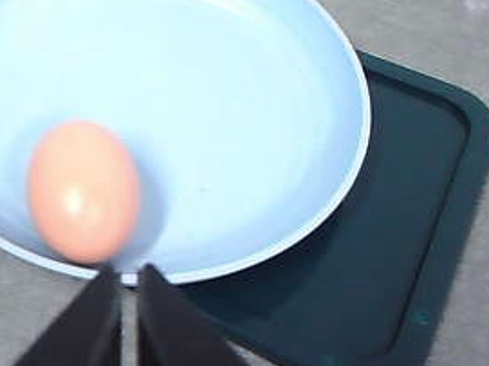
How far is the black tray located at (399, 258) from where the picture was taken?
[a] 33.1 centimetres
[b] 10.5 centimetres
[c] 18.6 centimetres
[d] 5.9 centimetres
a
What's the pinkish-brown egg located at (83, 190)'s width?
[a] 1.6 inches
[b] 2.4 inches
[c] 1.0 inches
a
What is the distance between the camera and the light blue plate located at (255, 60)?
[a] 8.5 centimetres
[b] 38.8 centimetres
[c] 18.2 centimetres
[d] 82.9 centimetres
b
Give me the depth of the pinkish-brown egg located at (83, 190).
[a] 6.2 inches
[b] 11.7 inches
b
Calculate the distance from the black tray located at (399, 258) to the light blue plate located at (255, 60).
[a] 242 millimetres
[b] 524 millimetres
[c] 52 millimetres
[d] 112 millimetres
d
